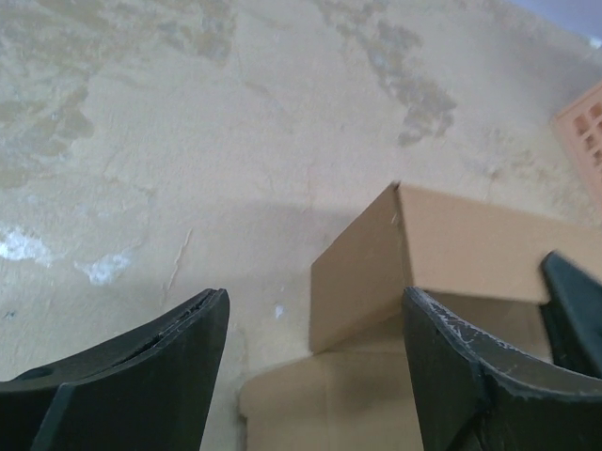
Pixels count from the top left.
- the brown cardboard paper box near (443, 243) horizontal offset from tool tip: 2.1 in to the right
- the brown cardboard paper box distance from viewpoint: 6.8 in
